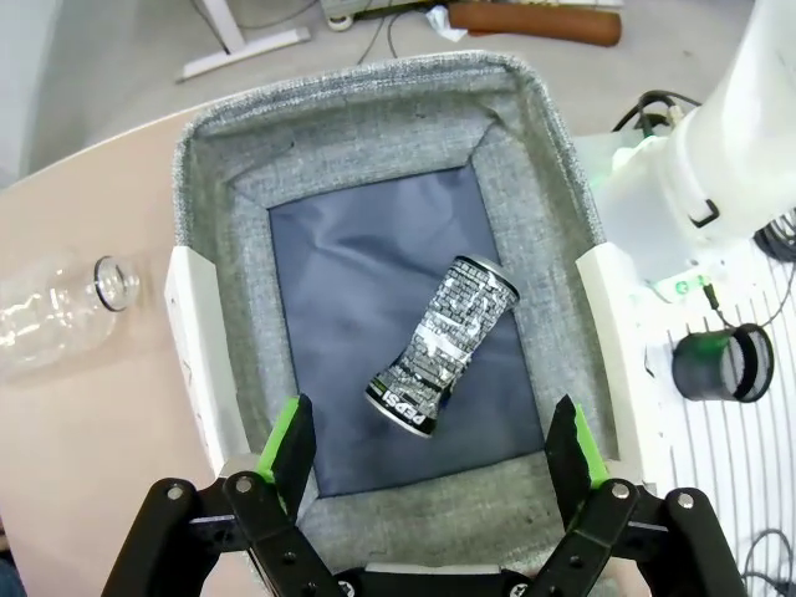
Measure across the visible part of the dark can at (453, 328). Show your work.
Physical span ≈ 10.7 cm
Edge pixels: (393, 419), (494, 267)
Span in the image = √((494 - 393)² + (419 - 267)²) = 182 px
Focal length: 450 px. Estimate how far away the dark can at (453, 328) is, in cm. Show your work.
Distance from the camera = focal length × physical span / span in the image = 450 × 10.7 / 182 = 26.5 cm
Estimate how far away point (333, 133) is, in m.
0.295
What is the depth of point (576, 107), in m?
1.234
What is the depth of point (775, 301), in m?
0.455
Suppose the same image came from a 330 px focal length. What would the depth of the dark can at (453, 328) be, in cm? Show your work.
Distance from the camera = focal length × physical span / span in the image = 330 × 10.7 / 182 = 19.4 cm
